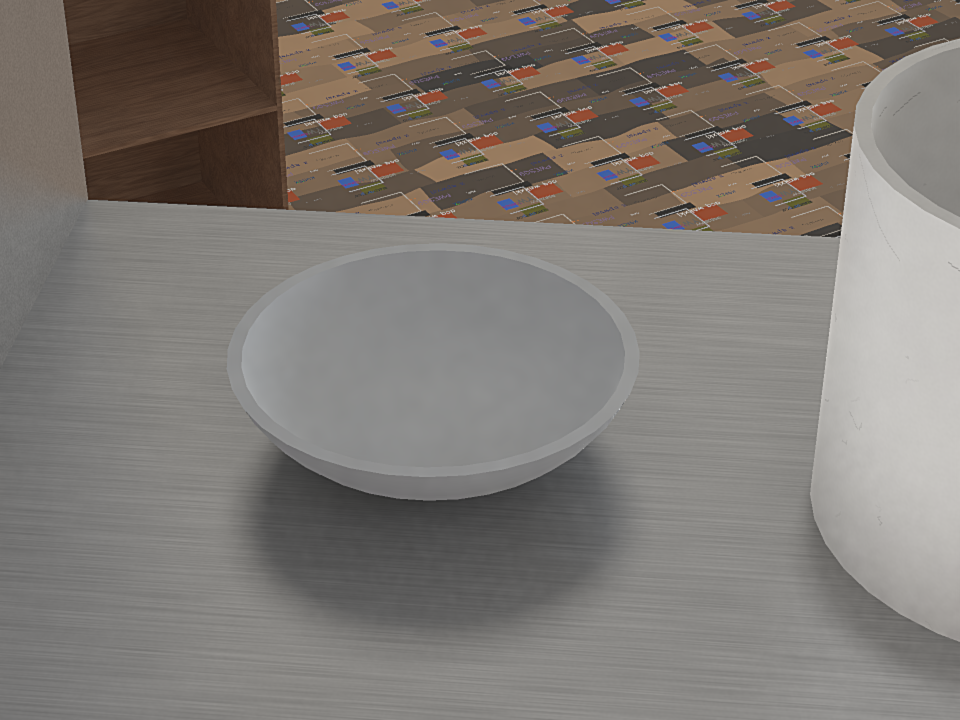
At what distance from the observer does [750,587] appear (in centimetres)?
38.5

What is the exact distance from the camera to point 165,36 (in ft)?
7.152

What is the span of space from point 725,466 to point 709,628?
50mm

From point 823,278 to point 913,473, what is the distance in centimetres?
12.1

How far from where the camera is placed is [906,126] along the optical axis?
0.389m

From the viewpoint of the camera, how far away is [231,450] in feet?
1.379

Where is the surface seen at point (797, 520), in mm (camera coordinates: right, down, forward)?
(63, 32, 402)

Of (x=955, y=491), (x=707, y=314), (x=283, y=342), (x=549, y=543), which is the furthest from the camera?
(x=707, y=314)

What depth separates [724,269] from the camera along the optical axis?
479 millimetres

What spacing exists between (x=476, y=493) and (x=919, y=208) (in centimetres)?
10.4

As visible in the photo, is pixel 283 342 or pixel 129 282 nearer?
pixel 283 342

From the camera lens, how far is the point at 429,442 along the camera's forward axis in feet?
1.365

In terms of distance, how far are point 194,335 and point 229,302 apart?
0.015 meters

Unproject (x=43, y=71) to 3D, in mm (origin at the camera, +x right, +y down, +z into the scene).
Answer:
(-101, -67, 464)

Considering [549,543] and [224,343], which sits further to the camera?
[224,343]

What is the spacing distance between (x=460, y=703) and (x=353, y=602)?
34 millimetres

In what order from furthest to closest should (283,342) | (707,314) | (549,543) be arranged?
(707,314)
(283,342)
(549,543)

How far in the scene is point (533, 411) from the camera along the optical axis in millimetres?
425

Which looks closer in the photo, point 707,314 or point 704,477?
point 704,477

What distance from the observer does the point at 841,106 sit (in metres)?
2.945

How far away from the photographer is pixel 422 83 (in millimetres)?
3005

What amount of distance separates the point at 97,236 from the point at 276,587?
14.1cm

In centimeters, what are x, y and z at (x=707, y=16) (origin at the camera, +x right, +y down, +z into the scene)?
(36.2, -54.6, 319.9)
